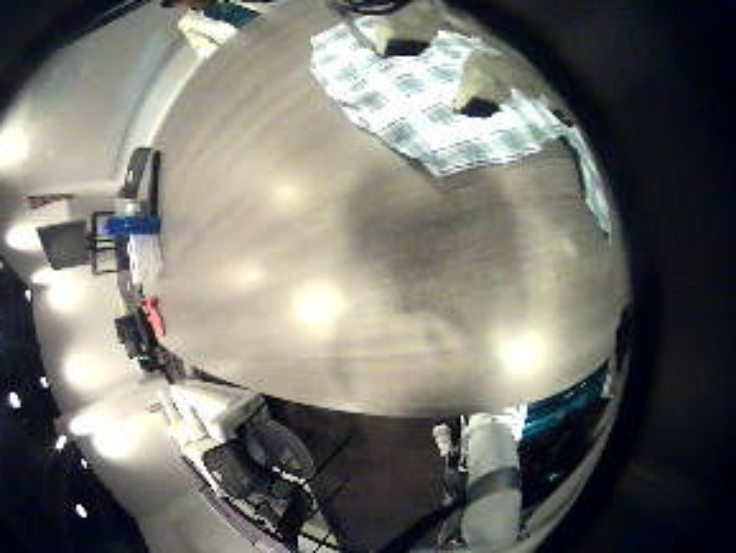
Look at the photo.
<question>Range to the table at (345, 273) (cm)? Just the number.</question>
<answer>25.3</answer>
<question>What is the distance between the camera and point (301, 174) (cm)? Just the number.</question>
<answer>25.8</answer>
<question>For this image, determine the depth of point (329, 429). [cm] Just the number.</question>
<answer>114.1</answer>
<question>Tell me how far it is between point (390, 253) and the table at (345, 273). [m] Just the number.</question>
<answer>0.063</answer>
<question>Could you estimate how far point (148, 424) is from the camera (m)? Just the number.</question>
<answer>1.223</answer>
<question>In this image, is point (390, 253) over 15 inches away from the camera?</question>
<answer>No.</answer>
